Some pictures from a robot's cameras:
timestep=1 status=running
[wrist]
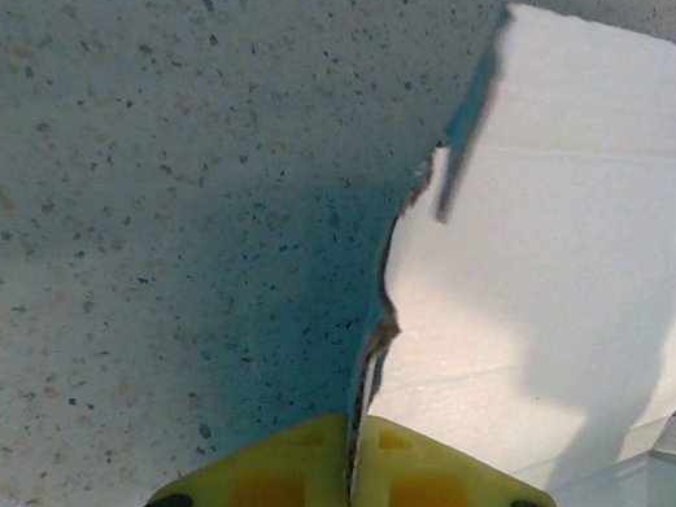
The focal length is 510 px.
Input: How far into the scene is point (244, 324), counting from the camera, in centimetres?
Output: 17.3
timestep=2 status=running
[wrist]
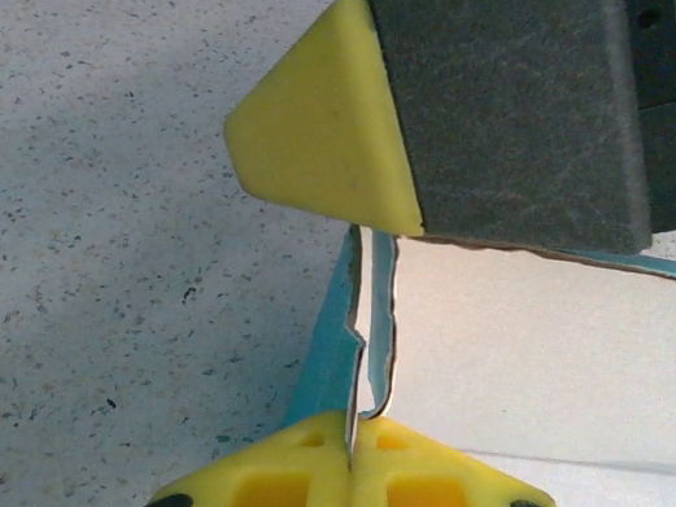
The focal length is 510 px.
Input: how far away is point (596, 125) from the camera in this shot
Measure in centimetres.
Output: 6.7
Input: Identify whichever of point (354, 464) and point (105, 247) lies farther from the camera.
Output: point (105, 247)
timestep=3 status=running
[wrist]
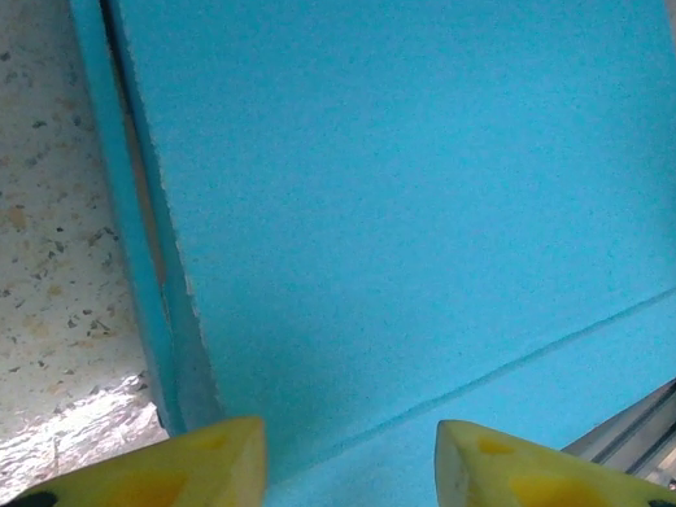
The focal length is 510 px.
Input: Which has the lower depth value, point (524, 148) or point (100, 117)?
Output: point (100, 117)
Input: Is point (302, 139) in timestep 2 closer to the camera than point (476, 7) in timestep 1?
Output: Yes.
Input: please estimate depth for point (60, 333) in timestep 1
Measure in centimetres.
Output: 15.0
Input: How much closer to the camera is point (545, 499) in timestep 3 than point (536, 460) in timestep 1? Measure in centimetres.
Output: 15.2
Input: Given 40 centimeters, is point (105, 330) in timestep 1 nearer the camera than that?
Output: Yes.
